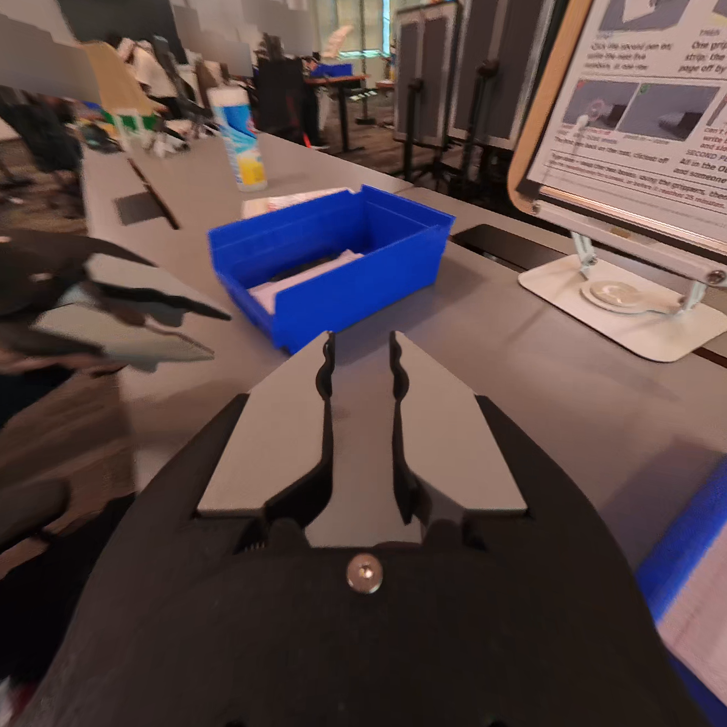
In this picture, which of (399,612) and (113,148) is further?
(113,148)

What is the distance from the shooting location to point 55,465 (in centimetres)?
113.7

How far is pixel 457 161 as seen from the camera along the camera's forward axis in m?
3.254

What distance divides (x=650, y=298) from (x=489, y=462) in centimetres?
53.5

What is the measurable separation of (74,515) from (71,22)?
681.9cm

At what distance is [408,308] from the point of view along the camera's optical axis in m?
0.453

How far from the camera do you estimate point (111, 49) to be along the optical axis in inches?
45.80

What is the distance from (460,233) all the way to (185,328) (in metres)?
0.532

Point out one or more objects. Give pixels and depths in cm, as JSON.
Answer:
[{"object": "wipes canister", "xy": [242, 141], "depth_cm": 77.3}, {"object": "blue bin", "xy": [354, 306], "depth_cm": 40.6}]

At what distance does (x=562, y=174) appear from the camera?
36.2 cm

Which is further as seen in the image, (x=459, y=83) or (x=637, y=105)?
(x=459, y=83)

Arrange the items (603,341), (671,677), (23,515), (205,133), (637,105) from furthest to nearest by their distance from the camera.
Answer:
(205,133) > (23,515) > (603,341) > (637,105) > (671,677)

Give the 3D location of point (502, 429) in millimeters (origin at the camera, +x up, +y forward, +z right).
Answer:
(-18, 83, 38)

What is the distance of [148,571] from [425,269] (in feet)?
1.505

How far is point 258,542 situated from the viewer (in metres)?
0.064

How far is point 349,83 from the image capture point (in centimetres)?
372.7

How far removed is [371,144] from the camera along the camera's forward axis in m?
4.316

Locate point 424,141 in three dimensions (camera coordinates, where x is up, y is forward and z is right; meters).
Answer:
(0.746, 1.026, 0.206)
